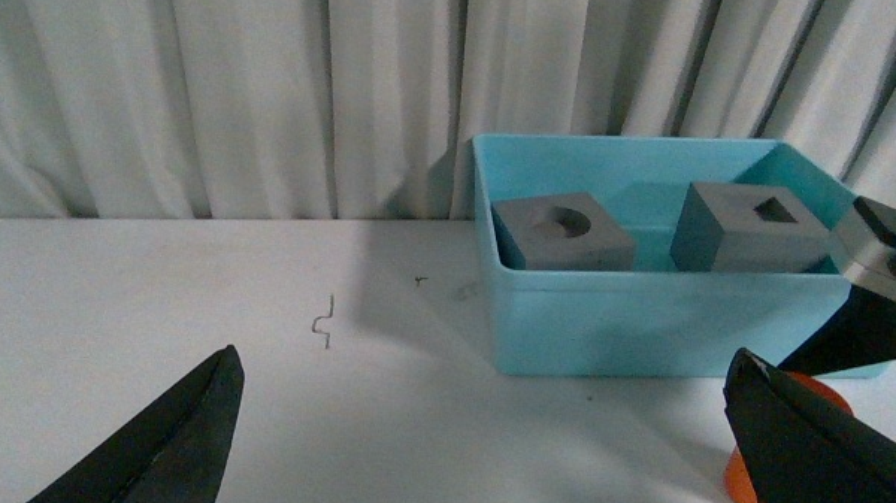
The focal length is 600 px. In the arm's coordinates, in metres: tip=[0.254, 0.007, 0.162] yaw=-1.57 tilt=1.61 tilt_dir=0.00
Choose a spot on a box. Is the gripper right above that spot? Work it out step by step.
Box: at (654, 318)
Spot straight below the gripper: below the picture
Error right in the picture ≈ 0.163 m
Error up in the picture ≈ 0.254 m
Picture right, in the arm's axes = (cos(yaw), sin(yaw)) = (cos(-1.57), sin(-1.57)) = (0.001, -1.000)
Picture up, in the arm's axes = (-sin(yaw), cos(yaw)) = (1.000, 0.001)
Move = error right * picture right + error up * picture up = 0.163 * (0.001, -1.000) + 0.254 * (1.000, 0.001) = (0.254, -0.163) m
Target = tip + move = (0.254, 0.007) + (0.254, -0.163) = (0.508, -0.156) m
Length of the move = sqrt(0.254^2 + (-0.163)^2) = 0.302 m
Lined up (within 0.02 m)? 0.302 >= 0.02, so no
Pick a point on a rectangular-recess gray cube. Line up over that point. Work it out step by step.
Rectangular-recess gray cube: at (735, 227)
Spot straight below the gripper: below the picture
Error right in the picture ≈ 0.250 m
Error up in the picture ≈ 0.334 m
Picture right, in the arm's axes = (cos(yaw), sin(yaw)) = (cos(-1.57), sin(-1.57)) = (0.001, -1.000)
Picture up, in the arm's axes = (-sin(yaw), cos(yaw)) = (1.000, 0.001)
Move = error right * picture right + error up * picture up = 0.250 * (0.001, -1.000) + 0.334 * (1.000, 0.001) = (0.334, -0.250) m
Target = tip + move = (0.254, 0.007) + (0.334, -0.250) = (0.588, -0.243) m
Length of the move = sqrt(0.334^2 + (-0.250)^2) = 0.417 m
Lined up already (within 0.02 m)? 0.417 >= 0.02, so no
